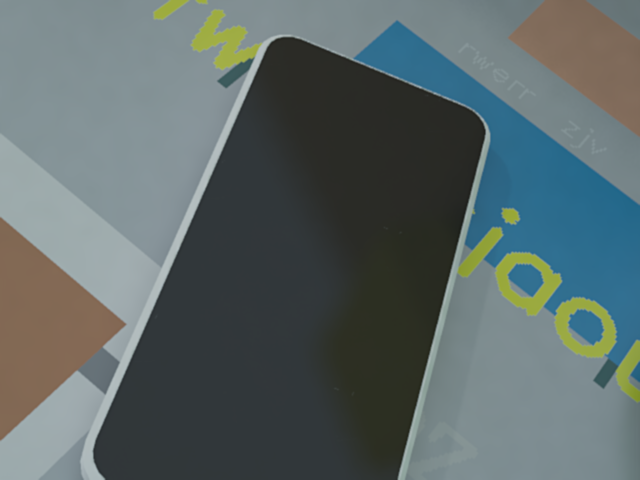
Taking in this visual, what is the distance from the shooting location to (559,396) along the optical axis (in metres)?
0.306

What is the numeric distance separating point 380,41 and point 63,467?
0.551 ft

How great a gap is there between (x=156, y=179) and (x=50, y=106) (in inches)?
1.40

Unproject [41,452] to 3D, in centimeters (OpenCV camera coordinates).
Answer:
(-6.3, 4.8, 26.1)

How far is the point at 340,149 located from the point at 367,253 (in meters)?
0.034

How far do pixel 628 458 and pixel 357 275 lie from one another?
8.6cm

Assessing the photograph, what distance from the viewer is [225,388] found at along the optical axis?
272 millimetres

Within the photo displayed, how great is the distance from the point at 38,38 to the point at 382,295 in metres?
0.121

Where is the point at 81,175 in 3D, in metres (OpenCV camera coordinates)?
(-0.063, -0.017, 0.303)

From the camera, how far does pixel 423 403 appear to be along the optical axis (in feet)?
0.939

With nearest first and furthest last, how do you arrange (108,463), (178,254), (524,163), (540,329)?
1. (108,463)
2. (178,254)
3. (540,329)
4. (524,163)

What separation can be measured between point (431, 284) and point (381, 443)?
49 mm

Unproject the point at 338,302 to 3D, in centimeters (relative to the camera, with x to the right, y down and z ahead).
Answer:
(0.5, 1.6, 29.3)

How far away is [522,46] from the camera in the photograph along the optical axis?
37.4cm

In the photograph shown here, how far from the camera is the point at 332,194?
0.311 m

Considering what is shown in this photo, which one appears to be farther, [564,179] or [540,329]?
[564,179]

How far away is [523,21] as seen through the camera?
380mm

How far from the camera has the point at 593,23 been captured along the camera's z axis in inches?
15.31

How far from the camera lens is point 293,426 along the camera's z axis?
272mm

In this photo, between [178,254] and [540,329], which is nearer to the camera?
[178,254]

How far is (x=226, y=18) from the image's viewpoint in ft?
1.134

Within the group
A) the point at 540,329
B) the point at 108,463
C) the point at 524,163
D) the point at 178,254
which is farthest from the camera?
the point at 524,163

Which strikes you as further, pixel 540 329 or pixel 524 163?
pixel 524 163
